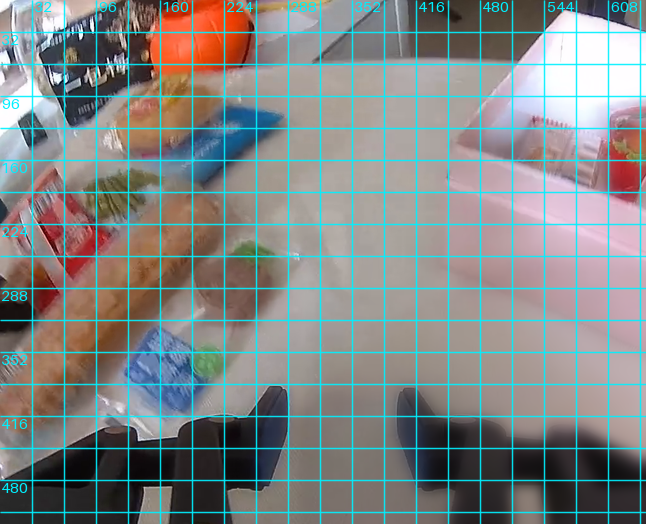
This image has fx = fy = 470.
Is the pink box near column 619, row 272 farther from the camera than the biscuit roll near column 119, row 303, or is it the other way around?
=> Probably the biscuit roll.
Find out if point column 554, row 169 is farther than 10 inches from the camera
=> Nope
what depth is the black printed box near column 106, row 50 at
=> That's 25.0 inches.
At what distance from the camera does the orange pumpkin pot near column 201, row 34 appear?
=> It's 22.0 inches away.
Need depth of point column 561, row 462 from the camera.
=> 2.7 inches.
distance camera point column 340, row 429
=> Roughly 6.7 inches from the viewpoint.
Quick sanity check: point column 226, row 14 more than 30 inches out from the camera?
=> Nope
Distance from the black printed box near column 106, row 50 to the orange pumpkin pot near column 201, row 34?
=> Estimated: 7.8 inches.
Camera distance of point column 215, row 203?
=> Estimated at 9.5 inches.
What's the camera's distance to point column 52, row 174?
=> Around 12.0 inches.
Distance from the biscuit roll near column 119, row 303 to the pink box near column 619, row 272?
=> About 8.3 inches apart.
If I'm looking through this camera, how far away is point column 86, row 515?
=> It's 2.1 inches away.
